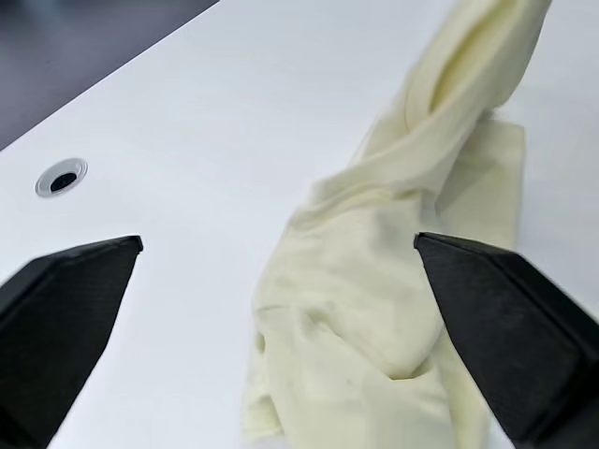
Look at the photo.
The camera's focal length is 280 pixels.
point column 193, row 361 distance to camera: 9 inches
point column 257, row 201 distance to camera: 12 inches
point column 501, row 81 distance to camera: 6 inches
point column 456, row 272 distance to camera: 3 inches
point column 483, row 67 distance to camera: 6 inches
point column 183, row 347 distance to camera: 9 inches
